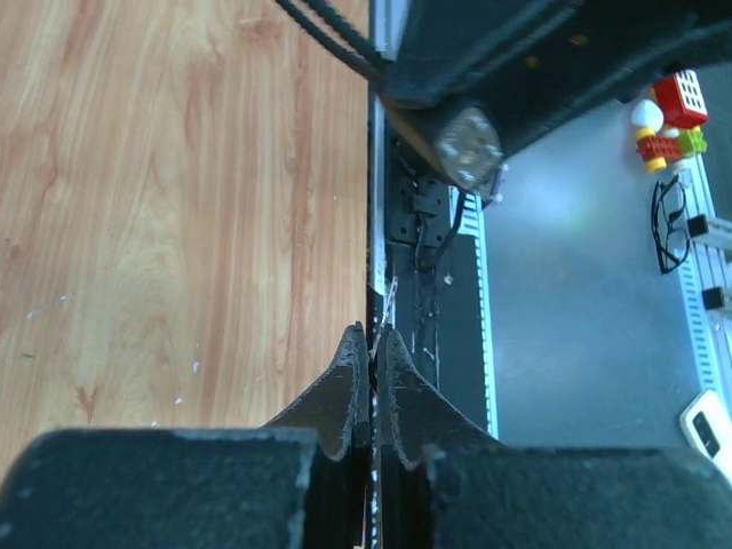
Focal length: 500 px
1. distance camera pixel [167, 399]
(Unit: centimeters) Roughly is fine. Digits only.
35
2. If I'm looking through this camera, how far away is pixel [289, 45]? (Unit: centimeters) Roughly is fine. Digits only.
48
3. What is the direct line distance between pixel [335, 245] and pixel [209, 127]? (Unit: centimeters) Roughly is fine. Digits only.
15
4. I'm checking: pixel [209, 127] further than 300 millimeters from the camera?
Yep.
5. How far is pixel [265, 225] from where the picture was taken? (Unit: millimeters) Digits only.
419
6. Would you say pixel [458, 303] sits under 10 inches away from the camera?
Nope.
